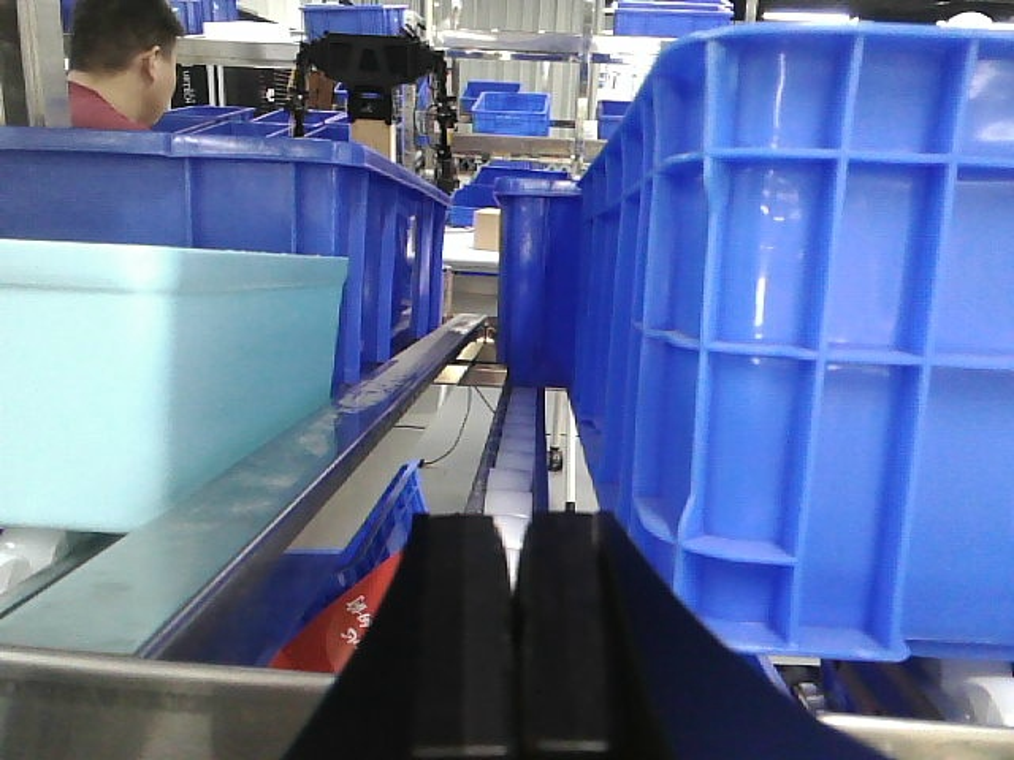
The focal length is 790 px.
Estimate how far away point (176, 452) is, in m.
0.288
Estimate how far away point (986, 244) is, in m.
0.213
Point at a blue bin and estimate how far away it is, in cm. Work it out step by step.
Position in the image: (541, 257)
Edge pixels: (538, 179), (538, 385)
Span in the image = 385 - 179 = 206 px
Actual span ~ 16.9 cm
Distance from the camera = focal length * actual span / span in the image = 790 * 16.9 / 206 = 64.8 cm
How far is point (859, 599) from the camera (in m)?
0.231
